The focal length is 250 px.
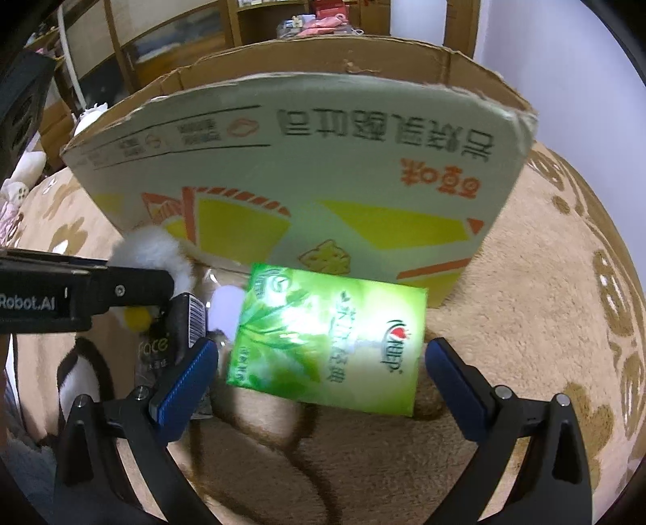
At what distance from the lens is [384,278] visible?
0.11m

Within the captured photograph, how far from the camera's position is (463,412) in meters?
0.07

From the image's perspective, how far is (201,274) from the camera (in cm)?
15.0

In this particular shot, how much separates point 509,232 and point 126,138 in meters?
0.23

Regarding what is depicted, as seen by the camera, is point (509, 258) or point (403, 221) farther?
point (509, 258)

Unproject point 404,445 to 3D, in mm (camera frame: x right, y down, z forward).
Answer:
(39, 84, 91)

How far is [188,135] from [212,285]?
0.10 m

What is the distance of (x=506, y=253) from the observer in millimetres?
139

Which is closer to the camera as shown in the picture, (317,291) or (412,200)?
(412,200)

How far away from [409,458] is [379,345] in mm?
65

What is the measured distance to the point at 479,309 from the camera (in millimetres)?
122

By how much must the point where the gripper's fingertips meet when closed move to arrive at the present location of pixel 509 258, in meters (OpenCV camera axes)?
(0.128, -0.043, 0.008)

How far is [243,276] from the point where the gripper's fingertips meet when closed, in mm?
61

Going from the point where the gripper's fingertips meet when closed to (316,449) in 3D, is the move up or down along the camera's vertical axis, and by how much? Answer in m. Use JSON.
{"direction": "down", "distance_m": 0.048}

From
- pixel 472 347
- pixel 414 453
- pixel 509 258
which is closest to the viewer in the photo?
pixel 414 453

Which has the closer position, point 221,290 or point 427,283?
point 427,283

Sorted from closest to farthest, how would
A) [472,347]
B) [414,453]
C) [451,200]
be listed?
1. [451,200]
2. [414,453]
3. [472,347]

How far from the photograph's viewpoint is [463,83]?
9.9cm

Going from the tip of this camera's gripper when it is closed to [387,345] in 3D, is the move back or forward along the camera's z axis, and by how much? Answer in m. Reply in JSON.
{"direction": "back", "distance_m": 0.042}

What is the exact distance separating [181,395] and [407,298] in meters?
0.09

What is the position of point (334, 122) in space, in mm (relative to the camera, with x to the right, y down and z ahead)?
(3, -36, 55)

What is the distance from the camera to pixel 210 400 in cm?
10.8

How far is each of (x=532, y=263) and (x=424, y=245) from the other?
0.12 meters

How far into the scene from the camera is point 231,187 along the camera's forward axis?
0.08 meters

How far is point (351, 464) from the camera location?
90 millimetres

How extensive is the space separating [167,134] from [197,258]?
3.66 inches

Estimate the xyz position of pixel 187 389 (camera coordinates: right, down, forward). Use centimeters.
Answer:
(-4.9, 4.4, 7.4)
